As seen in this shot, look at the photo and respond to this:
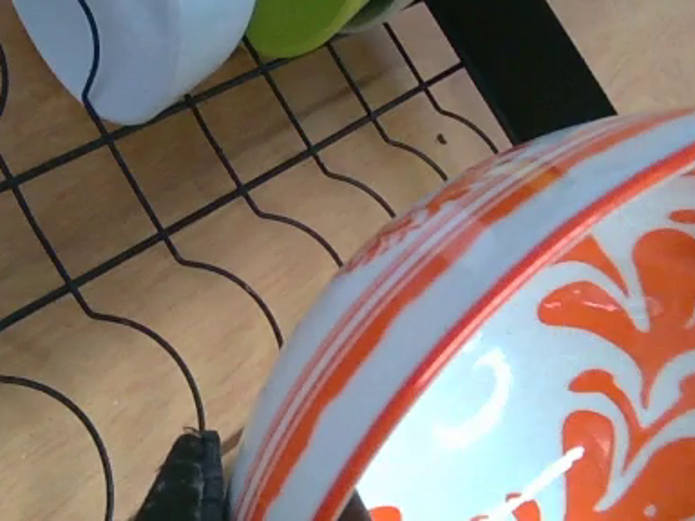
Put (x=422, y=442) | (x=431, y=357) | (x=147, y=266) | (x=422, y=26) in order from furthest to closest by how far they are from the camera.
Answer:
(x=422, y=26) > (x=147, y=266) > (x=422, y=442) > (x=431, y=357)

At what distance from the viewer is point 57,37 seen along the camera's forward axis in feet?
0.767

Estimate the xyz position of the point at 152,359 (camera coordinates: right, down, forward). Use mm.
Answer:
(-68, 34, 243)

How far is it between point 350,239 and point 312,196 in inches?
0.95

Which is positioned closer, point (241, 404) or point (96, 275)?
point (96, 275)

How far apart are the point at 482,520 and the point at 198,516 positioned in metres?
0.078

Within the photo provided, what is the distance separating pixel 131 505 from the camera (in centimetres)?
22.7

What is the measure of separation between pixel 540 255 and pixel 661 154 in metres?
0.018

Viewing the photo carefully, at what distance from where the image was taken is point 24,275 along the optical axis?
226mm

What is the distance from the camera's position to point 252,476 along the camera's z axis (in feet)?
0.249

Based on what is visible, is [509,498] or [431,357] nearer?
[431,357]

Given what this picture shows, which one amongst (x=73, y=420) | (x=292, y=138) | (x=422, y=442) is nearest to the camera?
(x=422, y=442)

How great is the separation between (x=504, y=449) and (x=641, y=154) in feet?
0.247

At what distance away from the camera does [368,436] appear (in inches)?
2.59

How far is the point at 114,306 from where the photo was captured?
0.787ft

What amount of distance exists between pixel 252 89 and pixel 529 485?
20.5 cm

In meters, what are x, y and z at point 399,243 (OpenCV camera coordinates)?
(0.006, -0.002, 0.084)

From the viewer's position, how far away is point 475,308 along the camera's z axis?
6.6 centimetres

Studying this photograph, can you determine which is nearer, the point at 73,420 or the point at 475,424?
the point at 475,424

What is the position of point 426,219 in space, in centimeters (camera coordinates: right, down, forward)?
(0.9, -0.5, 8.4)

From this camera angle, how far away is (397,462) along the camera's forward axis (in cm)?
12.3

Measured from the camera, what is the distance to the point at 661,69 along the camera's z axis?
17.99 inches

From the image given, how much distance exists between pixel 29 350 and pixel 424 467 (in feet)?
0.491
